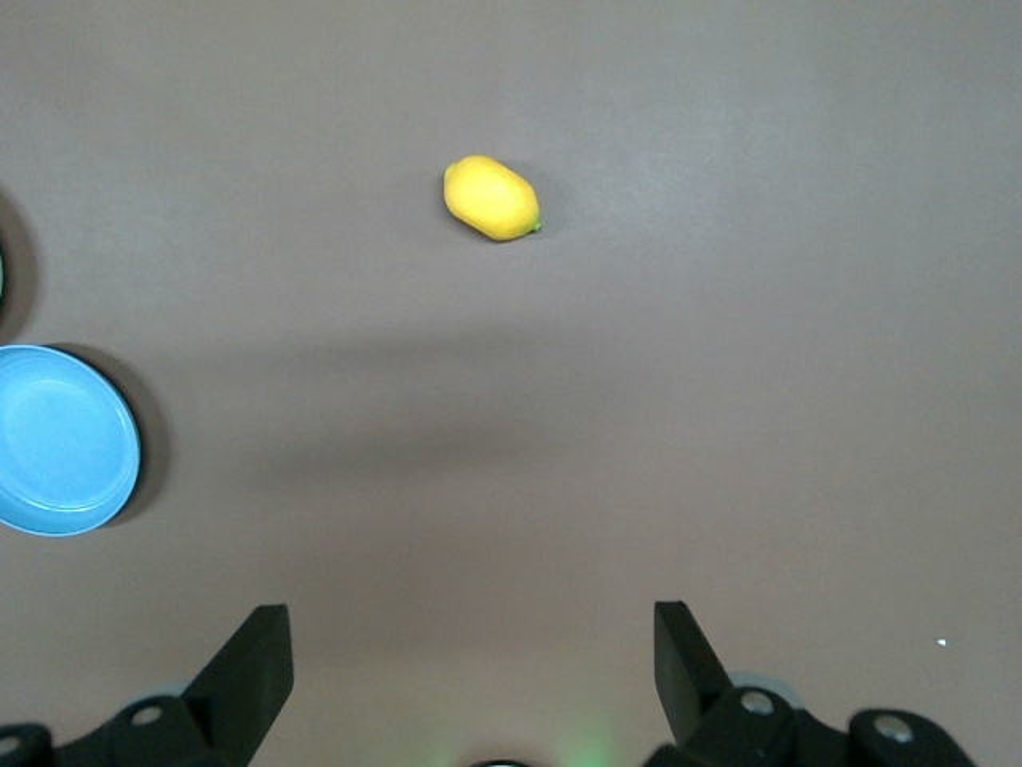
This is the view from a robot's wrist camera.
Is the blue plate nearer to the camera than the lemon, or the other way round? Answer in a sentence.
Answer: Out of the lemon and the blue plate, closest to the camera is the lemon.
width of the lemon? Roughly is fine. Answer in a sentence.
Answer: A grasp on the lemon requires a jaw opening of about 2 inches.
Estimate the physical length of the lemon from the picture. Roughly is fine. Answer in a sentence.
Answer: At full length, the lemon measures close to 4 inches.
